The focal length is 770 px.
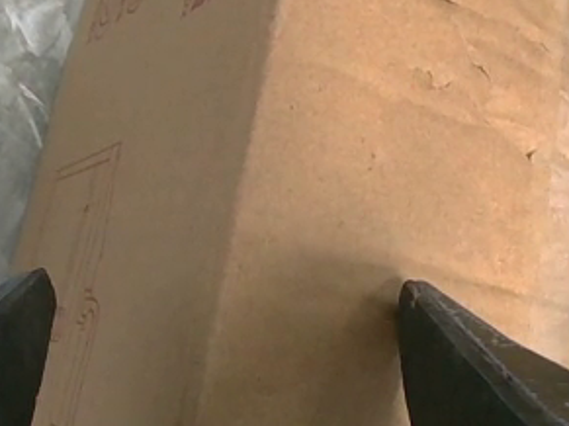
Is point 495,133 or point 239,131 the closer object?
point 239,131

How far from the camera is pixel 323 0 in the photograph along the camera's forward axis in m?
0.150

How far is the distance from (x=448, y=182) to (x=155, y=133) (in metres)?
0.069

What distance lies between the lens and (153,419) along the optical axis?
138 mm

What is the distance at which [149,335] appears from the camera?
15.0cm

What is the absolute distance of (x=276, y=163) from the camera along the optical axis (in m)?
0.141

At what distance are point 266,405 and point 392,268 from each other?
3.8cm

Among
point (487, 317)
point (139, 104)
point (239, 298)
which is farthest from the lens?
point (139, 104)

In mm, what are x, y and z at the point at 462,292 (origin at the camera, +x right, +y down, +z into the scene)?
(37, 17, 162)

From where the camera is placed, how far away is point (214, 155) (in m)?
0.149

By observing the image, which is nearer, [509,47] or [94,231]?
[509,47]

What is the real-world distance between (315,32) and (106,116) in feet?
0.313

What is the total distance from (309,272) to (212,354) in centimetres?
2.4

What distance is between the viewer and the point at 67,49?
31.3 centimetres

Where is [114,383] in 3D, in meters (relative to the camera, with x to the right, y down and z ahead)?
(-0.036, 0.036, 0.158)

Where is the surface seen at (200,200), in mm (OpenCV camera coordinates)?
(-16, -3, 148)

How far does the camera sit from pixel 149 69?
201mm

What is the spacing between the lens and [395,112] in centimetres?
15.7

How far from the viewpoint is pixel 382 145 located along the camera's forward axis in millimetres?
154

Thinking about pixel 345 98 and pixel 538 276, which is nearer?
pixel 345 98

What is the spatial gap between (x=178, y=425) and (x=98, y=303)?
0.060m

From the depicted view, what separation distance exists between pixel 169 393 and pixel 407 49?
84mm

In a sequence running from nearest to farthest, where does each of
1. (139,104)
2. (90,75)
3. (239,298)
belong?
1. (239,298)
2. (139,104)
3. (90,75)
